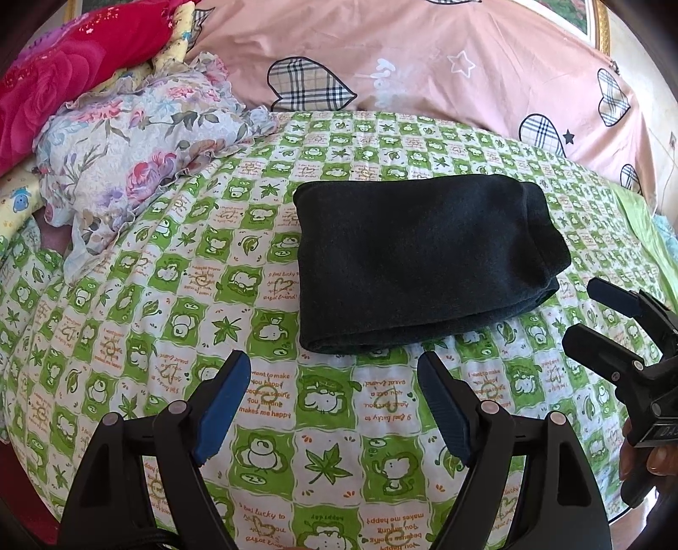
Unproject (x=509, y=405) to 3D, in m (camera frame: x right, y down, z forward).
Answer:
(0.131, 0.090, 0.146)

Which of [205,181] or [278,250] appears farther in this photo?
[205,181]

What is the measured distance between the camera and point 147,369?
15.7cm

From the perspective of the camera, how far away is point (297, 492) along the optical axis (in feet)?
0.37

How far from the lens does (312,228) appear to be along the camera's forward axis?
188 millimetres

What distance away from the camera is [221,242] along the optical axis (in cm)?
24.9

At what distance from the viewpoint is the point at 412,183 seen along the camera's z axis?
0.20 m

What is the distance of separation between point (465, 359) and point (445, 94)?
1.598ft

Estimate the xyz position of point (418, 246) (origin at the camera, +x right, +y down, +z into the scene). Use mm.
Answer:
(58, -26, 170)

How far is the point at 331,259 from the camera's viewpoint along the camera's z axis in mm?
167

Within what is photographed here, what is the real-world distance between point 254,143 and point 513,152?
49.5 centimetres

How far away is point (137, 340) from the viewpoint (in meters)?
0.17

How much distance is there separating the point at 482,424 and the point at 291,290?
0.18 metres

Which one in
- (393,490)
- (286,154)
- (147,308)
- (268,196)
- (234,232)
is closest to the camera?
(393,490)

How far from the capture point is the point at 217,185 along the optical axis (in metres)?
0.30

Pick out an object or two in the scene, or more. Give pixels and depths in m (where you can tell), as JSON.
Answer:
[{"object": "large pink pillow", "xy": [445, 72], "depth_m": 0.343}, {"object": "green-and-white checked bedsheet", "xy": [178, 296], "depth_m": 0.205}, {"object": "pants", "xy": [424, 262], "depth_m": 0.164}, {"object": "floral cloth", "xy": [140, 157], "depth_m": 0.258}, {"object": "red rose-print blanket", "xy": [64, 72]}]

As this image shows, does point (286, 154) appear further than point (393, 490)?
Yes

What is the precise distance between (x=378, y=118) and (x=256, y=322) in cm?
42.0
